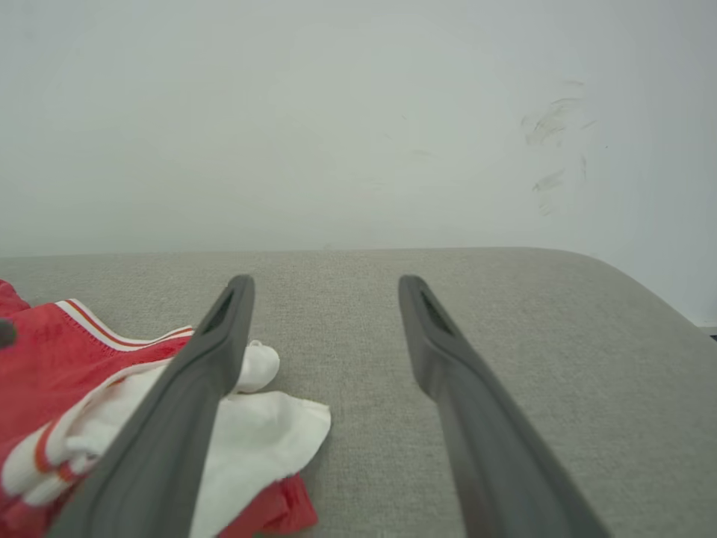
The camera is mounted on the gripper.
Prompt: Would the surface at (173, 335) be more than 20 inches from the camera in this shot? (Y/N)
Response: N.

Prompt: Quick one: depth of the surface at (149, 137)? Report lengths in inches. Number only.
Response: 20.4

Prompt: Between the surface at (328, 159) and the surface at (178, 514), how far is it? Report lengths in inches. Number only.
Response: 21.4

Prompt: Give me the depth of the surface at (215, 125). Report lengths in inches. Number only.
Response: 20.5

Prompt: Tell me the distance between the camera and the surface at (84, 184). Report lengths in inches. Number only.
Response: 21.4

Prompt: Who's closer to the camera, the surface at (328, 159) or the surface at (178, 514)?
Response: surface at (178, 514)

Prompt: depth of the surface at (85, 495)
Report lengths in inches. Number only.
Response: 2.0

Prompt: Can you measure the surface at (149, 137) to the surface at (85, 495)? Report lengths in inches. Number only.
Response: 23.3

